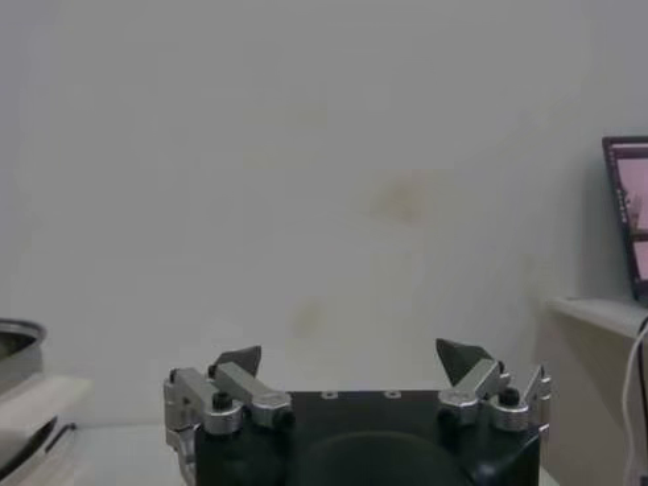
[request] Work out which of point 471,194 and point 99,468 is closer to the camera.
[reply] point 99,468
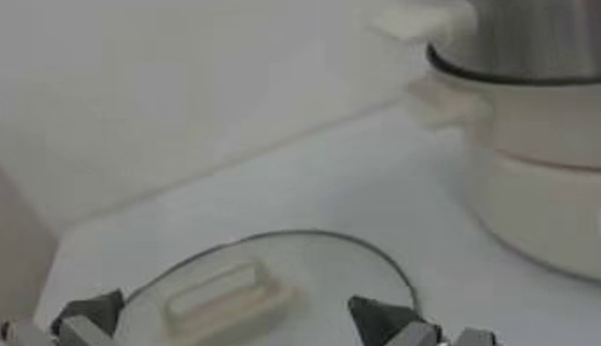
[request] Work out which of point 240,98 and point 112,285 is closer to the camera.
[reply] point 112,285
